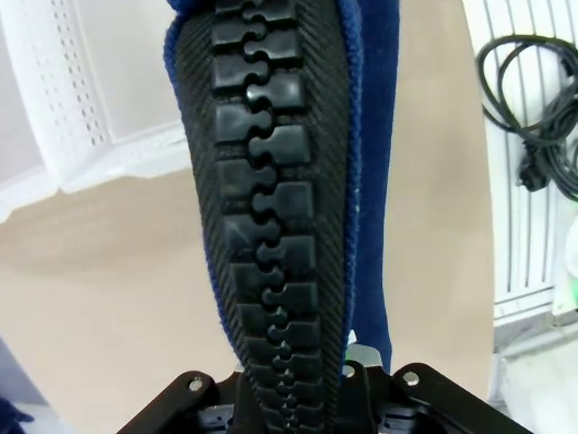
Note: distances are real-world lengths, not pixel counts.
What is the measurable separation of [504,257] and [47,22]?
577 millimetres

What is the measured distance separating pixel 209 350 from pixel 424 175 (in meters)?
0.273

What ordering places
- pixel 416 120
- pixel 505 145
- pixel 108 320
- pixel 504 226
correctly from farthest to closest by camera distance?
pixel 504 226, pixel 505 145, pixel 108 320, pixel 416 120

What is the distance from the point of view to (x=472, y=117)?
28.8 centimetres

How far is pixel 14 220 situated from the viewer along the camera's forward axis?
0.347 m

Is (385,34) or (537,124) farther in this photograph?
(537,124)

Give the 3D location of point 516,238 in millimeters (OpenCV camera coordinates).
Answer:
(307, 29, 475)

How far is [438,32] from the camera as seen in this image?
10.38 inches

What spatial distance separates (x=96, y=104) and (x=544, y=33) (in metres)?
0.488

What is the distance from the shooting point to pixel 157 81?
0.938 ft

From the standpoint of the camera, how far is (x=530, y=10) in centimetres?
36.2

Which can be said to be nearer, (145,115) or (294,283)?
(294,283)

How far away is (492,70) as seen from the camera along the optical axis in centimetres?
39.2

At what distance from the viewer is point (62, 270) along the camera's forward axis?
36.7 cm

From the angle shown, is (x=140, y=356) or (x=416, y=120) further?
(x=140, y=356)

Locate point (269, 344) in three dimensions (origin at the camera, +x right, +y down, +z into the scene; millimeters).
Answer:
(-3, 23, 68)

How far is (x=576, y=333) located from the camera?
4.595ft

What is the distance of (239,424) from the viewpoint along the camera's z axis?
85 millimetres

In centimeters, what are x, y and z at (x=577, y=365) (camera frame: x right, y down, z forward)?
(122.5, 62.2, 127.7)

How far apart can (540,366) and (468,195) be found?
1.560 meters

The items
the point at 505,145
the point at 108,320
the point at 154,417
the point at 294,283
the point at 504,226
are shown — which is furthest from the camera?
the point at 504,226

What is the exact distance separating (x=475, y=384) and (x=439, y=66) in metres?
0.350

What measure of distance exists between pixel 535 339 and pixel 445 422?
180.0 centimetres
